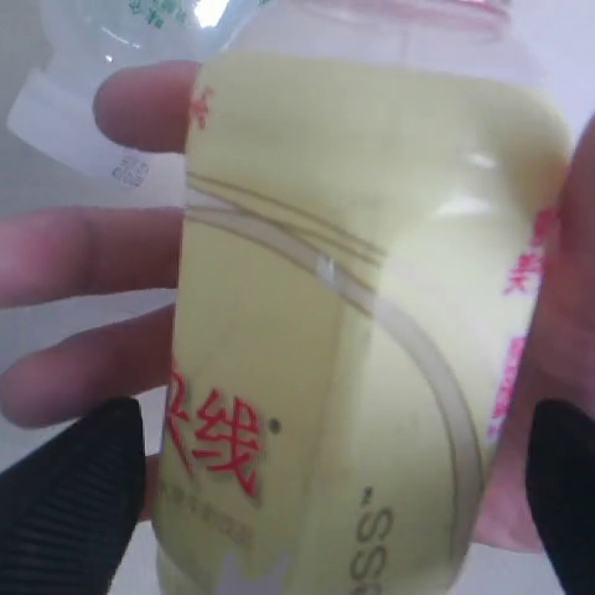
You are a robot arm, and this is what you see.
Prompt: Please report the up or down distance, in the wrist camera image, between the gripper's pointing line and the yellow bottle.
Response: Up 2.3 inches

Prompt: To get my fingers lined up with the yellow bottle, which way and how far do I move sideways?
Response: Right 0.2 inches

